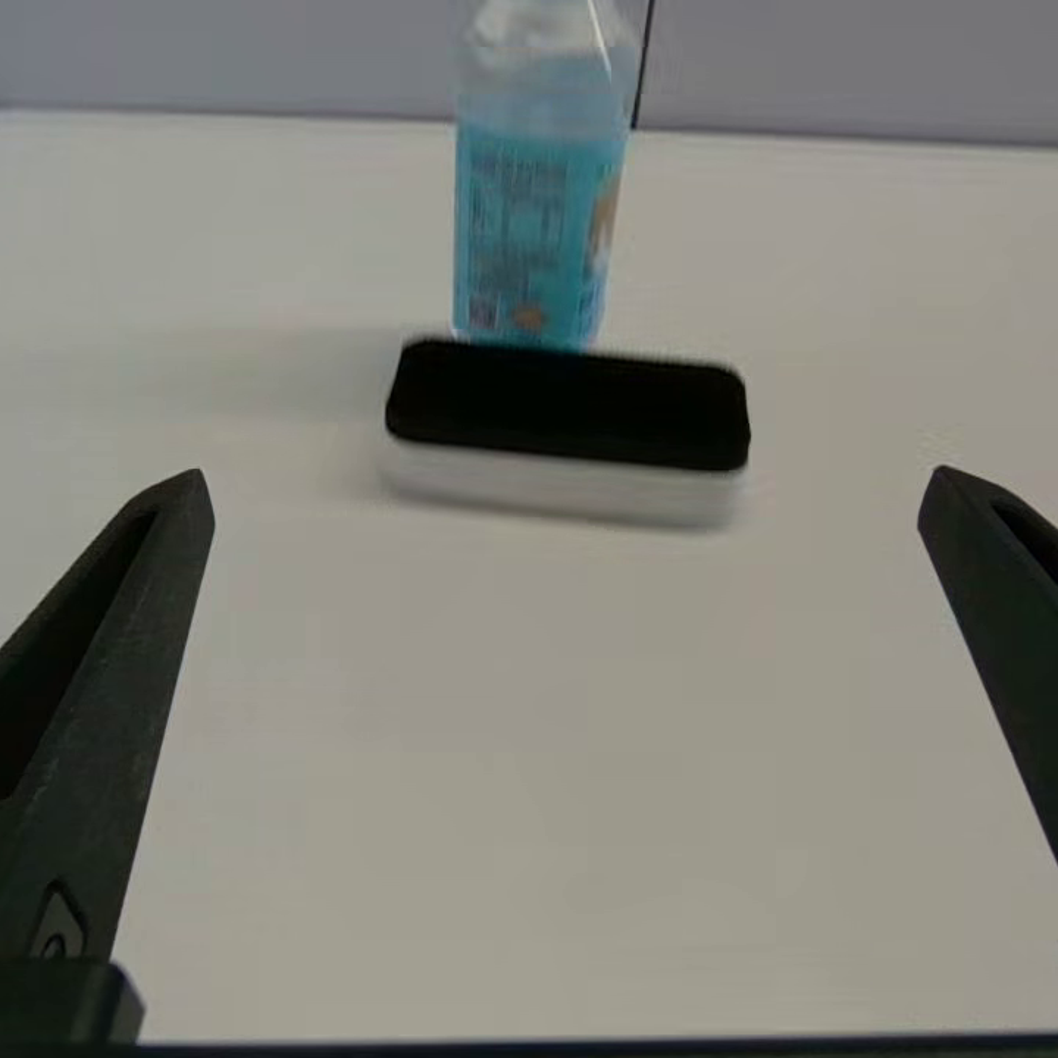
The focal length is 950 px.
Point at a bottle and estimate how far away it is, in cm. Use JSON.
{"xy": [548, 49], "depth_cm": 30.3}
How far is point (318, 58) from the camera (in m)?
0.560
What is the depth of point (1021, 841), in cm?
25.8
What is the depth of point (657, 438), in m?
0.329
